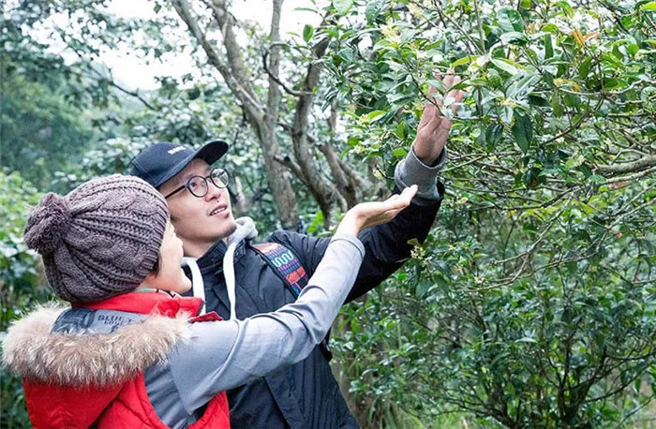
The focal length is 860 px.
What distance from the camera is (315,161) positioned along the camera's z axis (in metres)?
5.16

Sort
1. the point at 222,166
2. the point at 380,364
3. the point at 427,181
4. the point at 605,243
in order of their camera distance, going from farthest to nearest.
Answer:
1. the point at 222,166
2. the point at 380,364
3. the point at 605,243
4. the point at 427,181

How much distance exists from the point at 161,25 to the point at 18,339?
5.25m

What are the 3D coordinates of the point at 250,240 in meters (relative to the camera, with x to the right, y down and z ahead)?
(-0.23, 0.08, 2.58)

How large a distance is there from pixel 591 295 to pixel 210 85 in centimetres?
432

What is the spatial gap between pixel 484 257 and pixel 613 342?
1.98 feet

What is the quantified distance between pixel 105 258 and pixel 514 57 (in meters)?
1.06

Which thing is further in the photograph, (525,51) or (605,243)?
(605,243)

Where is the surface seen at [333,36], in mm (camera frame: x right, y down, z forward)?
(15, -510, 2459)

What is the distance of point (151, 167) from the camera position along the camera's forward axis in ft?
8.48

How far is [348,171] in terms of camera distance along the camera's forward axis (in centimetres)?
473

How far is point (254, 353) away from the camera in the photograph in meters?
1.89

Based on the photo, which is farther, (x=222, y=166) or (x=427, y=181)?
(x=222, y=166)

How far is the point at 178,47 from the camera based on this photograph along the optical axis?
22.2 ft

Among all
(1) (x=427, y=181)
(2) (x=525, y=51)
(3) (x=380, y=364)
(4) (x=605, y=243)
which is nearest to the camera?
(2) (x=525, y=51)

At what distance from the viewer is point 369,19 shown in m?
2.24

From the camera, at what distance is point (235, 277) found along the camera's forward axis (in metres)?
2.43

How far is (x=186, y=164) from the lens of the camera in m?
2.53

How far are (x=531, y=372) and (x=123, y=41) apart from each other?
4662mm

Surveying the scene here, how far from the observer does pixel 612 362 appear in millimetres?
3576

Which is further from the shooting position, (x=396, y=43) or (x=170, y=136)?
(x=170, y=136)

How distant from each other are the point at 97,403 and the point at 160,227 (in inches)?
16.2

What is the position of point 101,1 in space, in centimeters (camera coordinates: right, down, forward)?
(-175, -165, 661)
